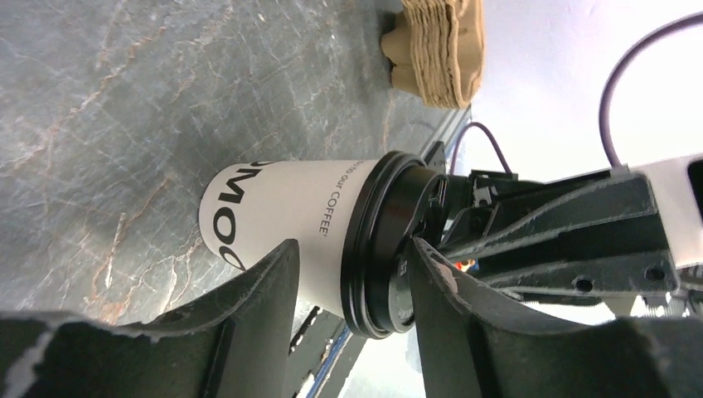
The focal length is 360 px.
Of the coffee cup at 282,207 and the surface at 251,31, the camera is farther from the surface at 251,31.
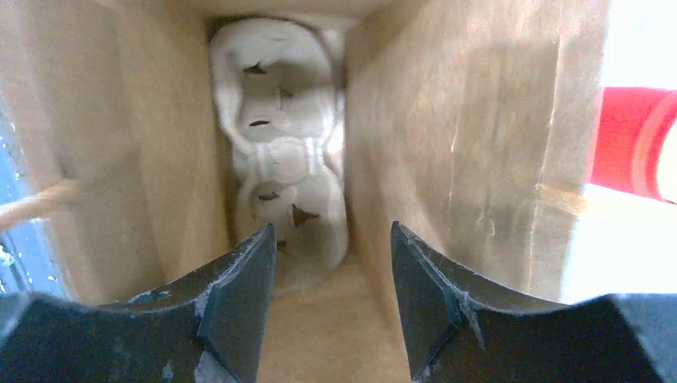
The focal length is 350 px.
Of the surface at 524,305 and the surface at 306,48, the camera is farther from the surface at 306,48.
